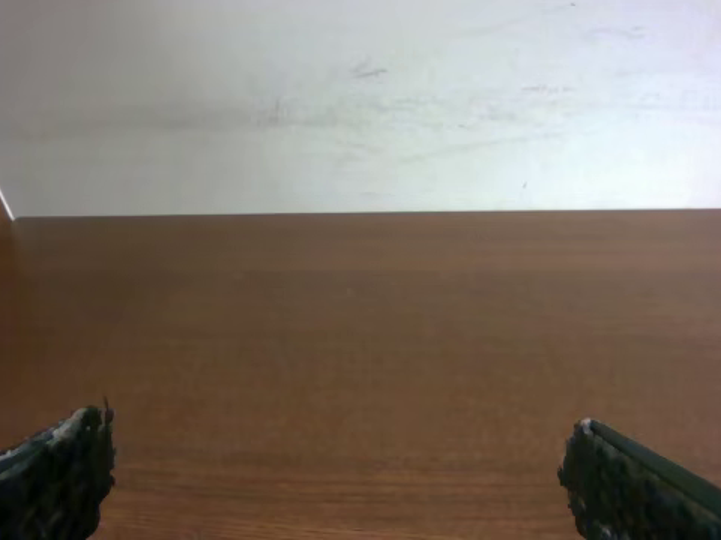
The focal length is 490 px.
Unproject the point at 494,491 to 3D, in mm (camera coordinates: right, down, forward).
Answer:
(77, 126, 279)

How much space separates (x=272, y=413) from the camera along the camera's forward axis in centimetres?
33.9

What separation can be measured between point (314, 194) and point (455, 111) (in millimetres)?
199

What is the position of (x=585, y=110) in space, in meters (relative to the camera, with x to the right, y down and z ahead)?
(0.251, -0.179, 0.549)

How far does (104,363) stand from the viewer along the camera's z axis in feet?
1.290

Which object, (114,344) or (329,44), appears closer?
(114,344)

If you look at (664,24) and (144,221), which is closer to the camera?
(664,24)

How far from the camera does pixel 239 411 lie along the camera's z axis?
0.342 metres

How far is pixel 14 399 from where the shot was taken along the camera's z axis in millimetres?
361

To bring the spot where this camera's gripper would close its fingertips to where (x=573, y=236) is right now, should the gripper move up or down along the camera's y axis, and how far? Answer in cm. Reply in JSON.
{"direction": "up", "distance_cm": 7.2}

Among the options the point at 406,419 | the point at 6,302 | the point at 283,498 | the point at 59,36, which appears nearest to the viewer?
the point at 283,498

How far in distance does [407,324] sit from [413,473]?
150 mm

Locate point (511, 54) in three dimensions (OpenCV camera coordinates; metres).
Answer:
(0.162, -0.232, 0.528)

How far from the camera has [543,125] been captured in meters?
0.561

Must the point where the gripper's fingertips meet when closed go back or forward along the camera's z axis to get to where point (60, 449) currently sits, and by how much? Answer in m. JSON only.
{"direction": "back", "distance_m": 0.018}

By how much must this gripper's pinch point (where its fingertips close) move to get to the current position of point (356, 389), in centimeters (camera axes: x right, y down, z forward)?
(0.0, 5.3, 26.1)

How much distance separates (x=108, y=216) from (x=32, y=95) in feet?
0.566

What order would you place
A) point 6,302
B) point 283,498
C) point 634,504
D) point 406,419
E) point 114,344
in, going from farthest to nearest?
point 6,302 → point 114,344 → point 406,419 → point 283,498 → point 634,504

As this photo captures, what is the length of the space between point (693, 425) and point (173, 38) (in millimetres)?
606

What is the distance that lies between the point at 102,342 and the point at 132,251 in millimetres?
181

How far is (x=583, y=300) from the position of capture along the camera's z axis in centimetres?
43.9

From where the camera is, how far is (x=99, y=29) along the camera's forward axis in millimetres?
547

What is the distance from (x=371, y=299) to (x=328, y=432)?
0.527ft

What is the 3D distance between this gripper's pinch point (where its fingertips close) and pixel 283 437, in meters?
0.242

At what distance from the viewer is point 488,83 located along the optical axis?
1.785 feet

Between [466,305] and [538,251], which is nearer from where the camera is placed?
[466,305]

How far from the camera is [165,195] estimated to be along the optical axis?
0.645 metres
